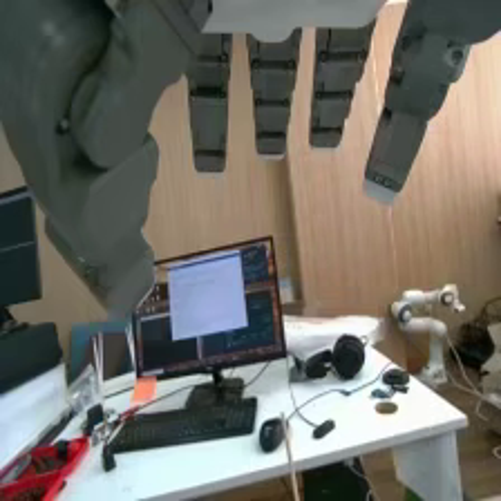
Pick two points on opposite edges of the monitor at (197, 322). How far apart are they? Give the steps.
True size ≈ 54.2 cm
Opposite edges: (132, 330), (281, 314)
Size in pixels = √((281 − 132)² + (330 − 314)²) = 150 px
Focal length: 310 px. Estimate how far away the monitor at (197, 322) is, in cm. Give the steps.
Distance = focal length × true size / size in pixels = 310 × 54.2 / 150 = 112.0 cm
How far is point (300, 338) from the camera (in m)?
1.121
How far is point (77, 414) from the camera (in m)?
1.238
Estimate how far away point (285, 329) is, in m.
1.133
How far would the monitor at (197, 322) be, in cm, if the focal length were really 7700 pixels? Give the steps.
Distance = focal length × true size / size in pixels = 7700 × 54.2 / 150 = 2782.3 cm
